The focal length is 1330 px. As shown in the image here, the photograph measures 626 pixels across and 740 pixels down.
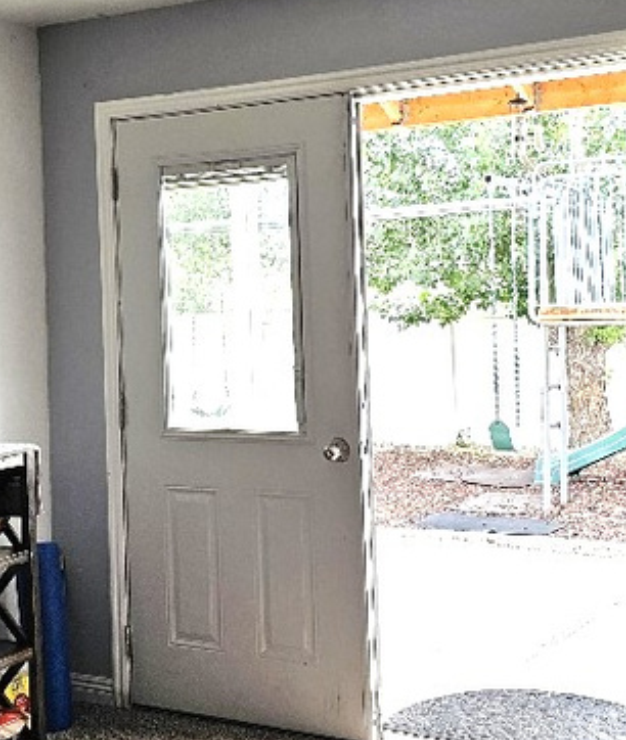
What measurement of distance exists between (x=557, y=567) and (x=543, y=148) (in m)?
4.02

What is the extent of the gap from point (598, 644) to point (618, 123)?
18.3ft

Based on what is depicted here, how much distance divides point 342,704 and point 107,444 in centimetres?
124

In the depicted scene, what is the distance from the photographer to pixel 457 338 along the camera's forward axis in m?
10.4

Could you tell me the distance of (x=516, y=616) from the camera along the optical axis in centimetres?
621

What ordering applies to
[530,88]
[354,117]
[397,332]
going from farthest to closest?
[397,332] → [530,88] → [354,117]

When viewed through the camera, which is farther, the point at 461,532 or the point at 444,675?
the point at 461,532

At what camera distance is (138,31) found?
4608 millimetres

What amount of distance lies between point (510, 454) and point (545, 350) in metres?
1.24

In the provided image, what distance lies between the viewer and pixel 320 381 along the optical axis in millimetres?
4305

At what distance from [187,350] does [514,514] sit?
467 centimetres

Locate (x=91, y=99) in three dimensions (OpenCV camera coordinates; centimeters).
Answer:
(-77, -94, 470)

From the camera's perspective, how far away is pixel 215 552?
14.9 feet

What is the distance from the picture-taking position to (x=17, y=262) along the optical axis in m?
4.68

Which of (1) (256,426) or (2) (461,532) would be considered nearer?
(1) (256,426)

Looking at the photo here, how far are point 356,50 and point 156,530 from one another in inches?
68.8

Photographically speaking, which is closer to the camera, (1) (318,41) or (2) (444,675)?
(1) (318,41)

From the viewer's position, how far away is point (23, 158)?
4711 mm

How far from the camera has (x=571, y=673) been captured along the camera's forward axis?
517 centimetres

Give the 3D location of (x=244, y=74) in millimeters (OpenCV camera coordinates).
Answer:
(-224, -957, 4408)

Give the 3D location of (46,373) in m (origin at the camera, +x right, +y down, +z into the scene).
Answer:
(-0.96, 0.01, 4.81)

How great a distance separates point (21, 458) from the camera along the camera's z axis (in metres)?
4.10

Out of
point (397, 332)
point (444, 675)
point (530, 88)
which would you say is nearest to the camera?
point (444, 675)
